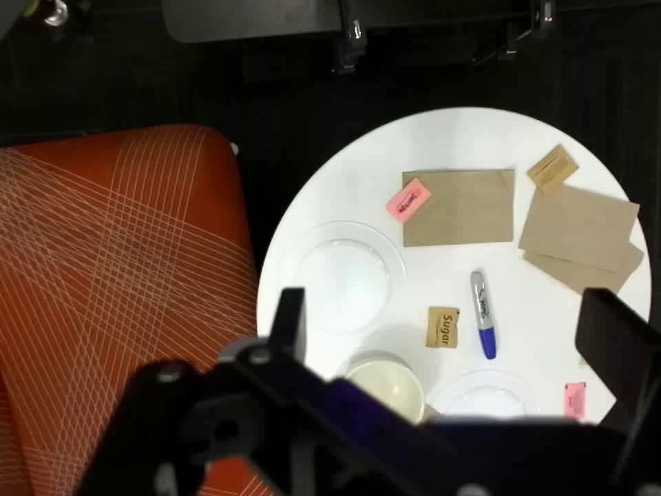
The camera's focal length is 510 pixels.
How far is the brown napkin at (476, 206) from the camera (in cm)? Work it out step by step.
Physical size: about 13.5 cm
Edge pixels: (419, 208), (512, 206)
Size in the image = sqrt((512 - 419)^2 + (208 - 206)^2) = 93 px
Distance from the camera = focal length * physical size / size in the image = 510 * 13.5 / 93 = 74.0 cm
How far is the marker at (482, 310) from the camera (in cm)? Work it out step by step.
Physical size: about 13.7 cm
Edge pixels: (475, 270), (491, 359)
Size in the image = sqrt((491 - 475)^2 + (359 - 270)^2) = 90 px
Distance from the camera = focal length * physical size / size in the image = 510 * 13.7 / 90 = 77.6 cm
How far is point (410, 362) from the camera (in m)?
0.762
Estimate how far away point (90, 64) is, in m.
1.278
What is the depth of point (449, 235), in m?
0.723
